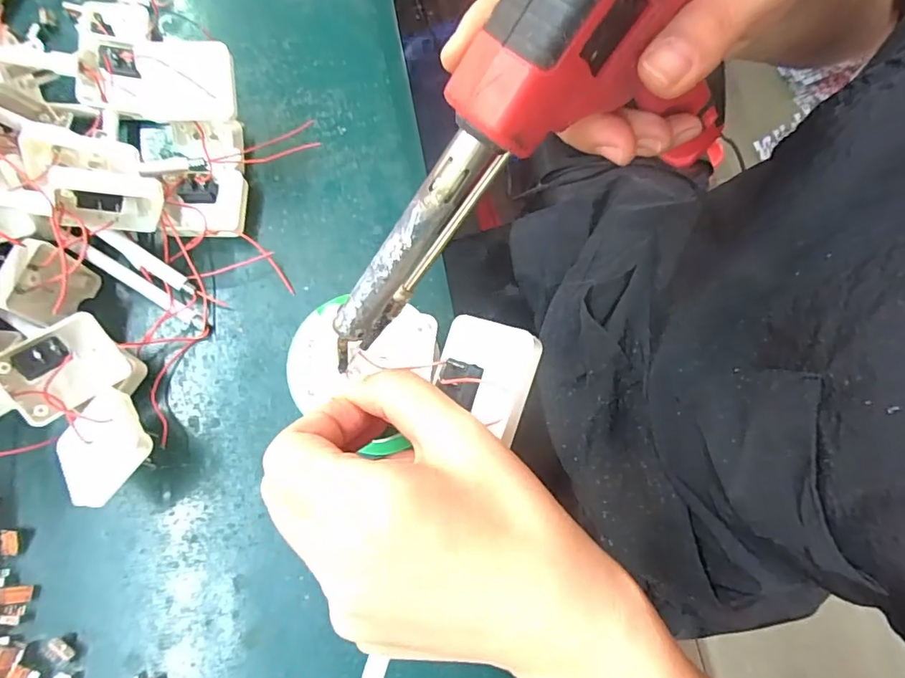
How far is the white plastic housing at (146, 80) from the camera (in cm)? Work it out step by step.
Edge pixels: (76, 79), (235, 83)
Actual size ~ 8.5 cm
Size in the image = sqrt((235 - 76)**2 + (83 - 79)**2) = 159 px
Focal length ~ 530 px
Distance = focal length * actual size / size in the image = 530 * 8.5 / 159 = 28.3 cm
